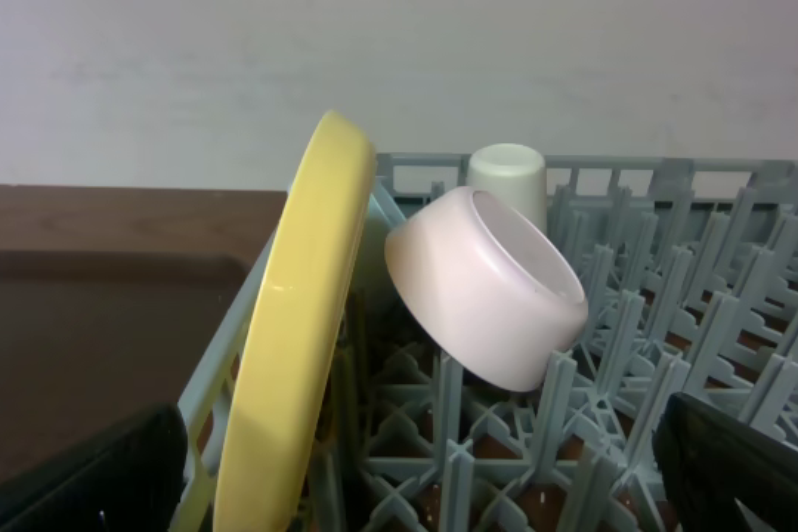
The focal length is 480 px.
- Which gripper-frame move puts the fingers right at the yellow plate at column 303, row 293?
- 3.0 centimetres to the left; 1.0 centimetres up; 4.3 centimetres forward.
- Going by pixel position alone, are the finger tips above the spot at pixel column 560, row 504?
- Yes.
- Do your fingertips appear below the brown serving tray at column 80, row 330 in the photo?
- Yes.
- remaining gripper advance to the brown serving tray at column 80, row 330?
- About 24.5 centimetres.
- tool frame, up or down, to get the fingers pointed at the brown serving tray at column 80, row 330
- Down.
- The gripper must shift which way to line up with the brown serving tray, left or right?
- Left.
